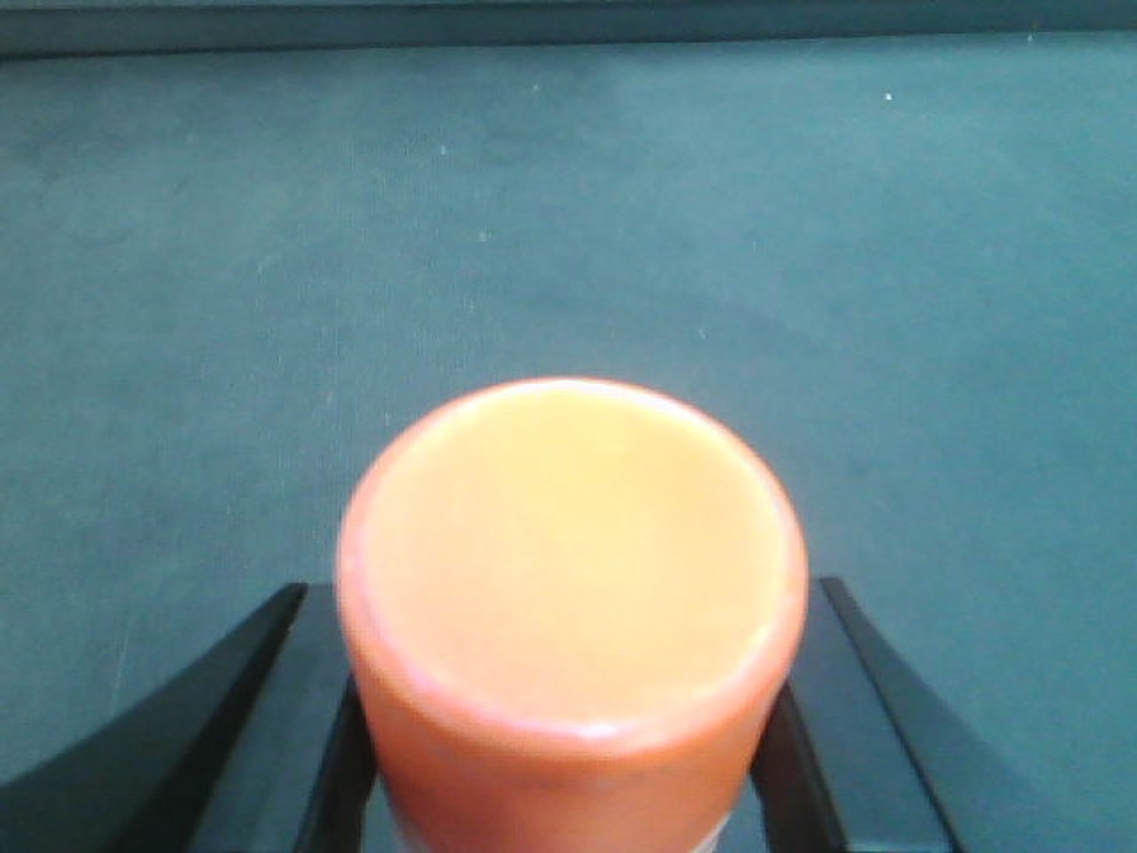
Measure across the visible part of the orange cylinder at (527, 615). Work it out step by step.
Physical size ≈ 4.3 cm
Edges: (341, 615), (803, 615)
Apparent size = 803 - 341 = 462 px
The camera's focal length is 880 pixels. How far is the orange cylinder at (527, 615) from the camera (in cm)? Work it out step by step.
Depth = focal length * physical size / apparent size = 880 * 4.3 / 462 = 8.2 cm
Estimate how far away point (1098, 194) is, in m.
0.69
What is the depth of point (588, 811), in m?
0.08
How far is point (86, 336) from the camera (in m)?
0.55
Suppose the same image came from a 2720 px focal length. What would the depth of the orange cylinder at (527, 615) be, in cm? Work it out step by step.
Depth = focal length * physical size / apparent size = 2720 * 4.3 / 462 = 25.3 cm
